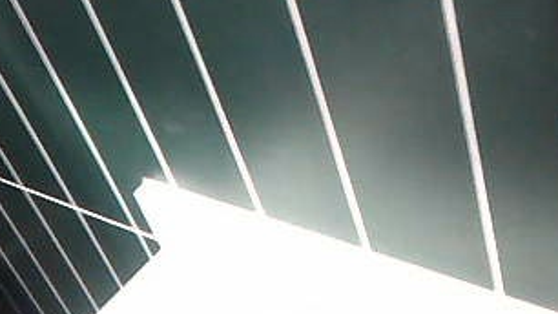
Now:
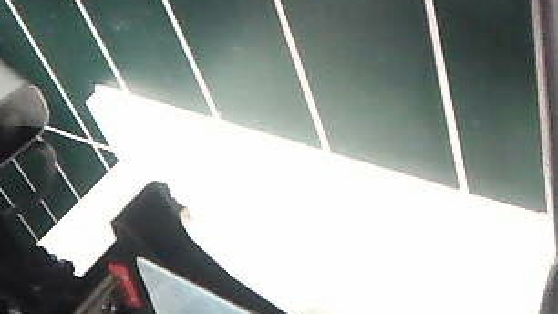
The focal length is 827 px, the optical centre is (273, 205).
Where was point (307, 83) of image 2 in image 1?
[350, 186]
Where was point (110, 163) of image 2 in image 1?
[153, 251]
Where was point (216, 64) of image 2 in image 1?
[262, 164]
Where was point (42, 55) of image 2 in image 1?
[93, 145]
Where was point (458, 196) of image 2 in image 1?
[494, 298]
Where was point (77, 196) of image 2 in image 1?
[119, 283]
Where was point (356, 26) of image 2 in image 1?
[399, 139]
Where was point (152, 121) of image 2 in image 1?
[197, 213]
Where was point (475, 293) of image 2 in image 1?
out of view
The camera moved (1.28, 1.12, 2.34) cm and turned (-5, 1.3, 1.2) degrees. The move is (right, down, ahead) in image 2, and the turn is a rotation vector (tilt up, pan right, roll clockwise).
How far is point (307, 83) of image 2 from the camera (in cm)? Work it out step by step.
Same point in image 1: (350, 186)
Lens distortion: small
With the camera's turn undone = (350, 186) rotated by (5, -1.3, -1.2) degrees = (330, 112)
Shift in y = 112 − 83 = 29 px
Pixels from centre = 112 − 205 = -93 px
Depth = (focal length × move down − pixels from centre × move ahead) / shift = (827 × 1.12 − (-93) × 2.34) / 29 = (926.24 − (-217.62)) / 29 = 1143.86 / 29 = 39.4 cm
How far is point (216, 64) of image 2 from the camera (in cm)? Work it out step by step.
Same point in image 1: (262, 164)
Lens distortion: small
With the camera's turn undone = (262, 164) rotated by (5, -1.3, -1.2) degrees = (241, 92)
Shift in y = 92 − 64 = 28 px
Pixels from centre = 92 − 205 = -113 px
Depth = (focal length × move down − pixels from centre × move ahead) / shift = (827 × 1.12 − (-113) × 2.34) / 28 = (926.24 − (-264.42)) / 28 = 1190.66 / 28 = 42.5 cm
